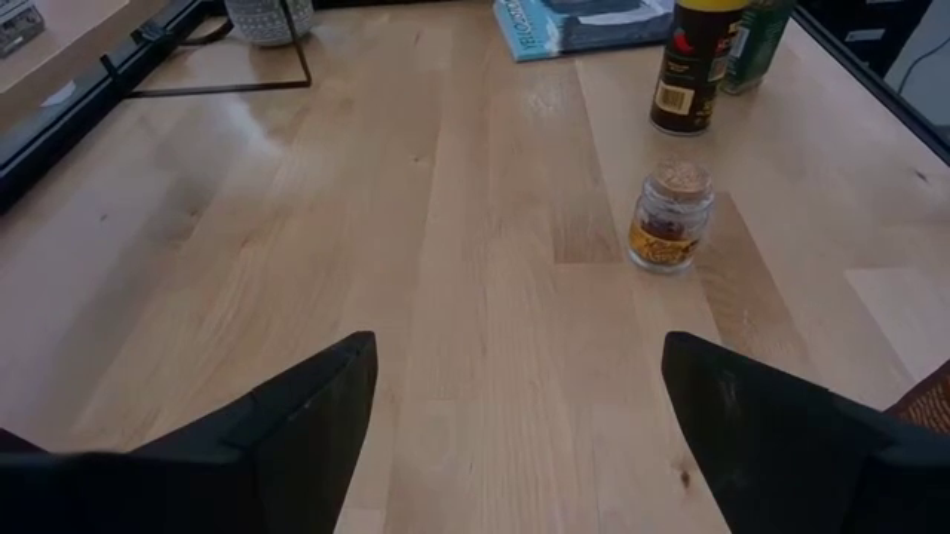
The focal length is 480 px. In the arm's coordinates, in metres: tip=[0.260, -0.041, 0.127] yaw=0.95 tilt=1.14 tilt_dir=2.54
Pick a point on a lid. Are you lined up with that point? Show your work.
Lid: at (680, 178)
Where the gripper would land if lowered vertically: below the image
Gap right in the image: about 0.097 m
Gap up in the image: about 0.157 m
Image right, in the arm's axes = (cos(yaw), sin(yaw)) = (cos(0.95), sin(0.95)) = (0.582, 0.813)
Image up, in the arm's axes = (-sin(yaw), cos(yaw)) = (-0.813, 0.582)
Move = gap right * image right + gap up * image up = 0.097 * (0.582, 0.813) + 0.157 * (-0.813, 0.582) = (-0.071, 0.170) m
Goal = tip + move = (0.260, -0.041) + (-0.071, 0.170) = (0.189, 0.129) m
Length of the move = sqrt((-0.071)^2 + 0.170^2) = 0.184 m
Lined up (within 0.02 m)? 0.184 >= 0.02, so no
